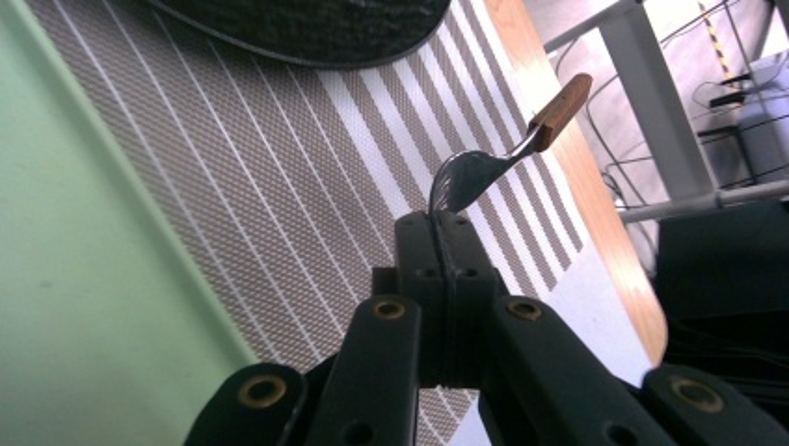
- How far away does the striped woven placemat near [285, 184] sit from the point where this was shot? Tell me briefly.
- The camera is 6.1 inches from the striped woven placemat near [285, 184].
